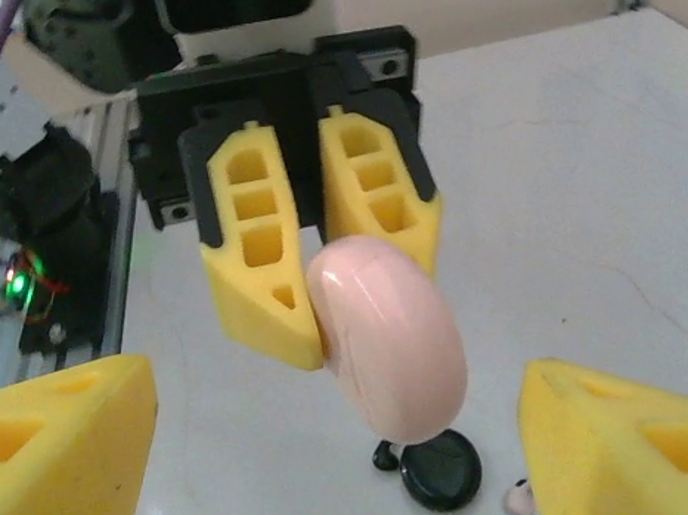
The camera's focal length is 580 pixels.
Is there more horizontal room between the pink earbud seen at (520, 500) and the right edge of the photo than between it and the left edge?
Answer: no
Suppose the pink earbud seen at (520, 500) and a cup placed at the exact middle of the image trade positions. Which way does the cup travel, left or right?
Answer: right
